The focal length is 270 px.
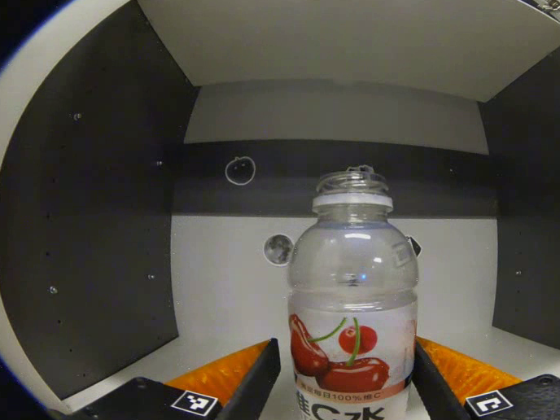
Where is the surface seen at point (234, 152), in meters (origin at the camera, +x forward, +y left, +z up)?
(0.330, 0.062, 0.082)

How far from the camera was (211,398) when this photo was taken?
2.86 inches

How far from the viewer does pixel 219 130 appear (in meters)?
0.338

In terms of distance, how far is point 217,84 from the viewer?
0.348m

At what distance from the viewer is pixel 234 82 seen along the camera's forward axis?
0.345m

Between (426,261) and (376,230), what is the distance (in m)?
0.239

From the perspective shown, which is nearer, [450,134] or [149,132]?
[149,132]

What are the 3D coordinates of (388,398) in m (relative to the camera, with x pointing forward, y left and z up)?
(0.078, -0.040, -0.092)

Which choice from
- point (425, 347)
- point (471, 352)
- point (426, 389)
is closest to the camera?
point (426, 389)

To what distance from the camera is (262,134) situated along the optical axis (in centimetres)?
33.0

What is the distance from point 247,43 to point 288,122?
13.6cm

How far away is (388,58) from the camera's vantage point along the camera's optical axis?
0.854 feet

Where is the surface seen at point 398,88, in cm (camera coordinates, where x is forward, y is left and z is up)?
(31.8, -15.7, 20.7)

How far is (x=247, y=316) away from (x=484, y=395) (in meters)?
0.290

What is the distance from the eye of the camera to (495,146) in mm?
281

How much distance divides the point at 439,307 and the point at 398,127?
0.932 ft

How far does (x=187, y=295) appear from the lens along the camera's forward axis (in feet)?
1.032

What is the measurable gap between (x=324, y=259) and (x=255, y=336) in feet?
0.846

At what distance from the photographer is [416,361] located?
0.334 ft

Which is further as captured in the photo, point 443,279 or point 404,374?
point 443,279

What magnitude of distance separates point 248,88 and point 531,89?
385 millimetres

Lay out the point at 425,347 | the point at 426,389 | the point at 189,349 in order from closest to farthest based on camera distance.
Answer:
the point at 426,389, the point at 425,347, the point at 189,349

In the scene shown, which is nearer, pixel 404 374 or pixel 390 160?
pixel 404 374
